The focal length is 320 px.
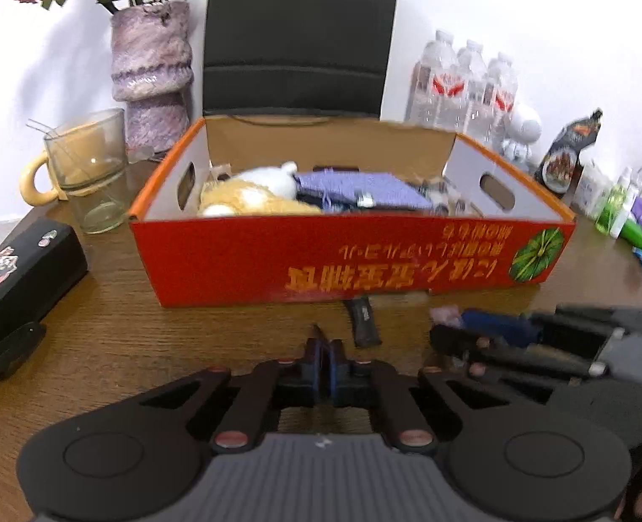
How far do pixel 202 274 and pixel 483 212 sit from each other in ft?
1.007

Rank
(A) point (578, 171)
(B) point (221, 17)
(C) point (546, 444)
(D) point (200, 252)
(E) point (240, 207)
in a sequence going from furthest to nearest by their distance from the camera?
(A) point (578, 171) → (B) point (221, 17) → (E) point (240, 207) → (D) point (200, 252) → (C) point (546, 444)

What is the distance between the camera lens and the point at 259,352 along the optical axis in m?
0.174

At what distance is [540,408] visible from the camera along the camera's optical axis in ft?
0.191

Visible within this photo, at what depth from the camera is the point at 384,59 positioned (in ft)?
1.195

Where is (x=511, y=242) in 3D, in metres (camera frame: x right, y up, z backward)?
(0.137, 0.014, -0.197)

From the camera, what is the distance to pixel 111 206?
0.249 meters

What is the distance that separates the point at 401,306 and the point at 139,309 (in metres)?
0.180

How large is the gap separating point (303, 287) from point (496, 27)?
1.987 feet

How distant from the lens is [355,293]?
20.6 centimetres

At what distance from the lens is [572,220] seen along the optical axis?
0.203 meters

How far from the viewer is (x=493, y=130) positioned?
1.712 ft

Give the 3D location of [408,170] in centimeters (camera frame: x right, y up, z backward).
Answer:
(11.6, 12.1, -39.7)

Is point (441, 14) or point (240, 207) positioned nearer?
point (240, 207)

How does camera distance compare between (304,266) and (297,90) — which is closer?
(304,266)

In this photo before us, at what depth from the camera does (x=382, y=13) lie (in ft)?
1.053

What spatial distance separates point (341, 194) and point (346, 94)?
0.697 feet

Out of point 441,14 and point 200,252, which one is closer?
point 200,252

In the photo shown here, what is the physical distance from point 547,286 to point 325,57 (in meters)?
0.382

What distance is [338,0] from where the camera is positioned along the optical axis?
1.012 ft

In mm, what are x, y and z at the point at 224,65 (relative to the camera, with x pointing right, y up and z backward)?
(-131, 263, -352)

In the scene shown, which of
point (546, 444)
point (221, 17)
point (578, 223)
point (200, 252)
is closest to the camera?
point (546, 444)

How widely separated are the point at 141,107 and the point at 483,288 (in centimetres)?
48.9
